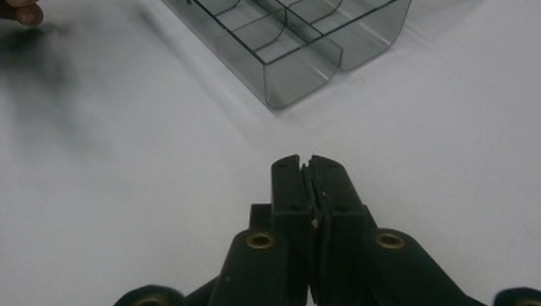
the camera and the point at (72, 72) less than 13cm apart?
Nope.

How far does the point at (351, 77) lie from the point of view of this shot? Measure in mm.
Its depth is about 252mm.

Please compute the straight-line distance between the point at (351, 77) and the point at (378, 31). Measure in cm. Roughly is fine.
Best guess: 3cm.

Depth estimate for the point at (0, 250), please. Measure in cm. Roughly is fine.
I'd say 19cm.

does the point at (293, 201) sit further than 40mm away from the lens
Yep.

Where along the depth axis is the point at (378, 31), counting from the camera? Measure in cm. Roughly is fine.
Approximately 24cm.

